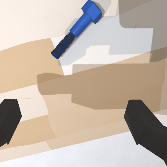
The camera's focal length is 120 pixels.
Question: Looking at this photo, what's the depth of the spot at pixel [83, 35]? Measure in centimetres. Format: JSON
Answer: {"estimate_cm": 12.3}

Question: Compared to the spot at pixel [54, 42], how much farther from the lens is the spot at pixel [166, 82]? Measure in centimetres. Format: JSON
Answer: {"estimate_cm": 4.0}

Question: How far away from the viewer does the bolt at [79, 27] sit? Measure in centimetres. Format: JSON
Answer: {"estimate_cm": 10.7}

Question: Going by depth from the camera, is the spot at pixel [108, 90] the nearer one relative to the spot at pixel [23, 158]? Format: JSON
Answer: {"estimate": true}

